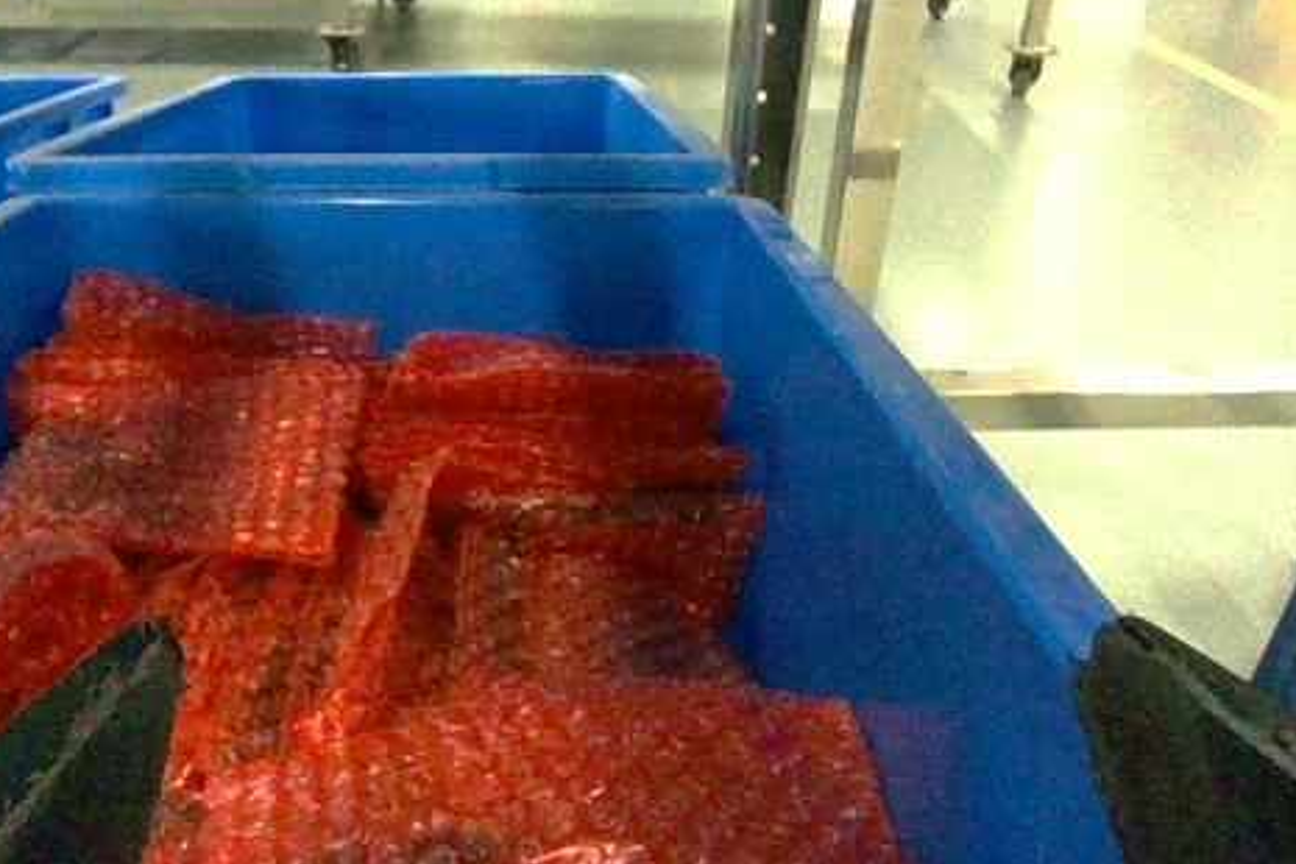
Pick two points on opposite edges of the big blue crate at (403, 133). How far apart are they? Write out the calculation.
Actual span ≈ 34.5 cm
Edge pixels: (76, 133), (698, 133)
Span in the image = 698 - 76 = 622 px
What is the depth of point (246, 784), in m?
0.27
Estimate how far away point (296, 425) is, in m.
0.43
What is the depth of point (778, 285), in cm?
41.5
